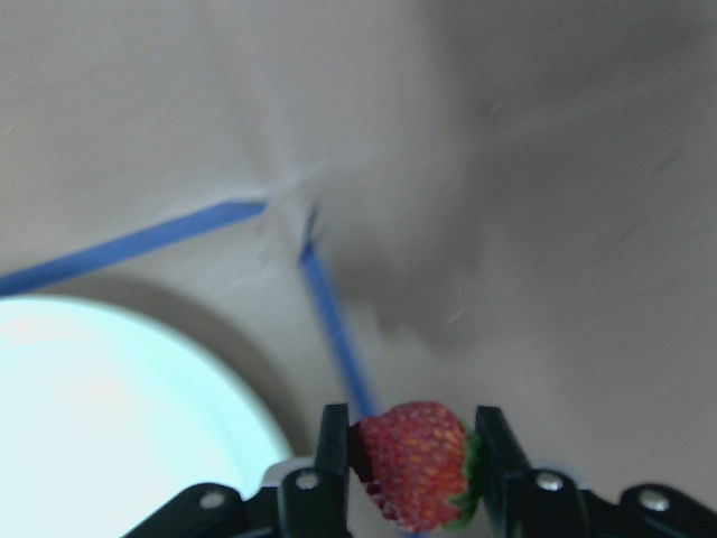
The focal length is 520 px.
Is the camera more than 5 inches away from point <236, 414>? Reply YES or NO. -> YES
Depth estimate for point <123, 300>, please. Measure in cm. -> 23.0 centimetres
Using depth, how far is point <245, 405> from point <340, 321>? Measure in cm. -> 5.4 centimetres
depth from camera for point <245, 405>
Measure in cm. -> 22.7 centimetres
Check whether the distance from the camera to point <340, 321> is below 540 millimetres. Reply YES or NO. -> YES
